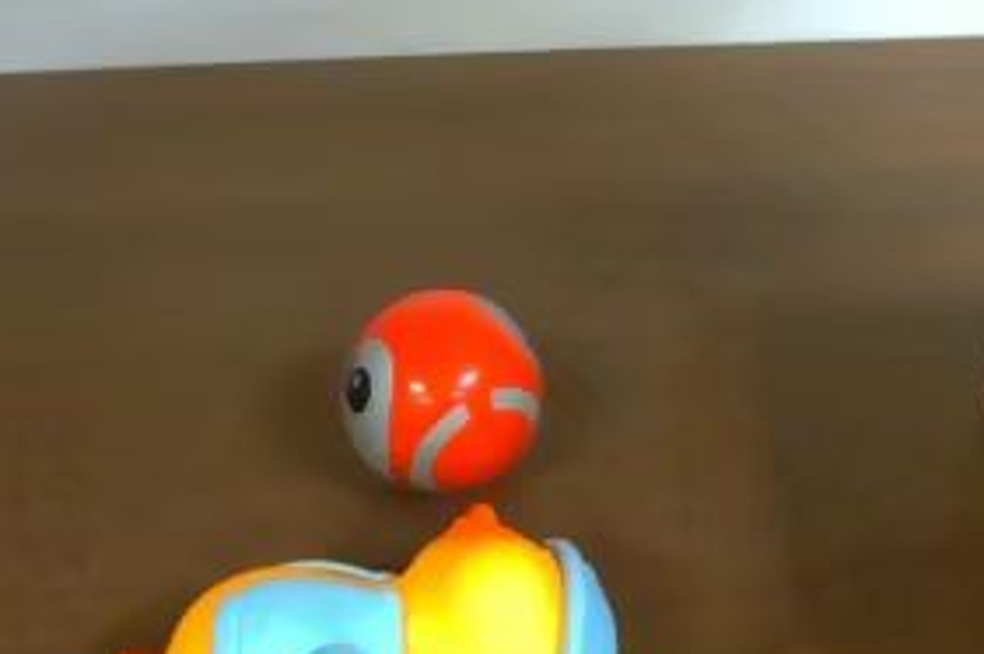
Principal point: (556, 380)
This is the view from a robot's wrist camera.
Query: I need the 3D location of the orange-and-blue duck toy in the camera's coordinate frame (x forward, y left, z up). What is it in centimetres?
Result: (23.7, 4.9, -5.5)
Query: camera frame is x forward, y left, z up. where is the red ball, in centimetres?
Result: (31.1, 3.0, 0.2)
